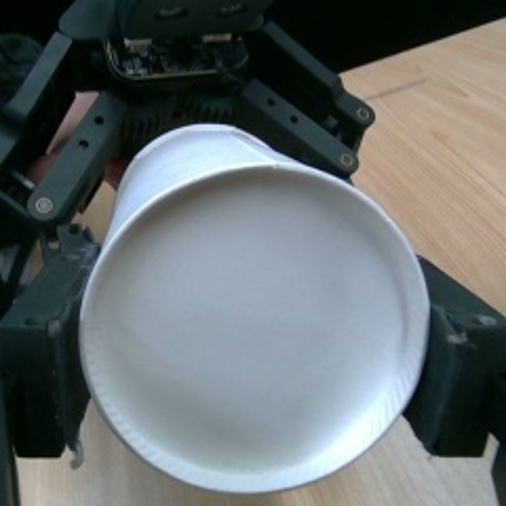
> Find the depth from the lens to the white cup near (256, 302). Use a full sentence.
In camera coordinates, the white cup near (256, 302) has a depth of 7.4cm.
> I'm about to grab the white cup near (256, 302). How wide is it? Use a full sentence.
The span of the white cup near (256, 302) from edge to edge is 5.5cm.
